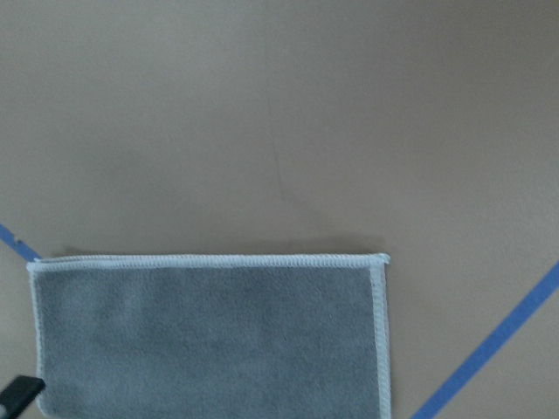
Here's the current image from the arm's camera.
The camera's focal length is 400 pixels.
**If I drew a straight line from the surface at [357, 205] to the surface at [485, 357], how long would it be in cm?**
That's roughly 12.2 centimeters.

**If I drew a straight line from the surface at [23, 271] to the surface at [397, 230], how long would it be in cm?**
That's roughly 26.8 centimeters.

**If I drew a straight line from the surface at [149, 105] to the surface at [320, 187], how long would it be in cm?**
That's roughly 12.3 centimeters.

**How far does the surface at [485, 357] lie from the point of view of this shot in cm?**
Its depth is about 24.7 centimeters.

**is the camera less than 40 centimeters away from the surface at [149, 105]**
yes

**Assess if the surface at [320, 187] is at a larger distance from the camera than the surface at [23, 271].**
no

